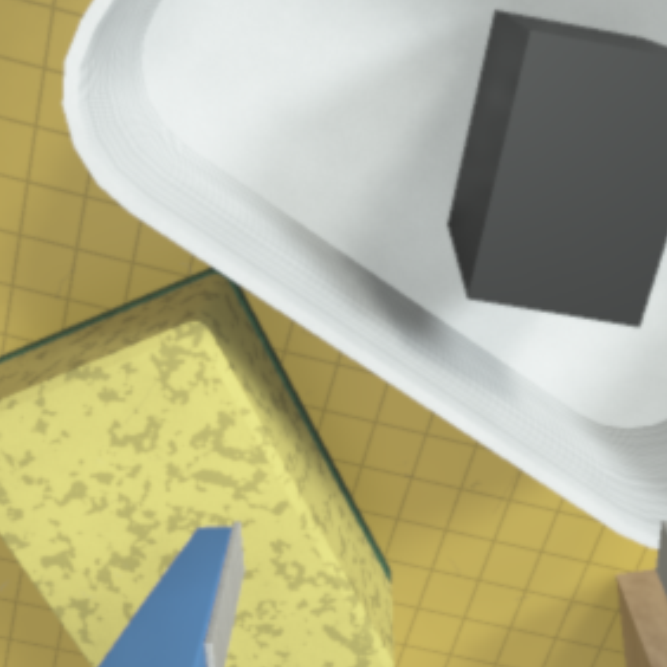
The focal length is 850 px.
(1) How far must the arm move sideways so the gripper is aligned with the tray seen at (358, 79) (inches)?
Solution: Roughly 0.7 in left for the tray seen at (358, 79).
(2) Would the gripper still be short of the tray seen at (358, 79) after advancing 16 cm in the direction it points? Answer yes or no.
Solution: No.
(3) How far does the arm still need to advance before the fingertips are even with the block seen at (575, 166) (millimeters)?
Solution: That'd be 42 mm.
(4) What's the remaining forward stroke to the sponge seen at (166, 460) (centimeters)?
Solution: About 5.1 cm.
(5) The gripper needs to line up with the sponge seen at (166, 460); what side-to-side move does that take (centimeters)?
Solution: Something like 6.0 cm left.
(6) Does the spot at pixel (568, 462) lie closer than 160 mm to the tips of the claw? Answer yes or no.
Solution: Yes.
